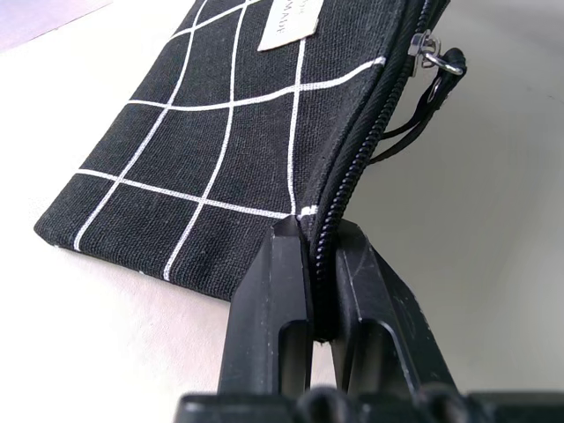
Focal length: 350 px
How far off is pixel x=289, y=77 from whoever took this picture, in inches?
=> 5 in
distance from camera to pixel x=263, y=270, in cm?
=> 7 cm
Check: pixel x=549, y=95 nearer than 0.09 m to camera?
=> no
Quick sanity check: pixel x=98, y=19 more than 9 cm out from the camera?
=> yes
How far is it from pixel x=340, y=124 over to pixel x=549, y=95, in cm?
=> 15 cm
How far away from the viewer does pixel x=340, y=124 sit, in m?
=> 0.09 m
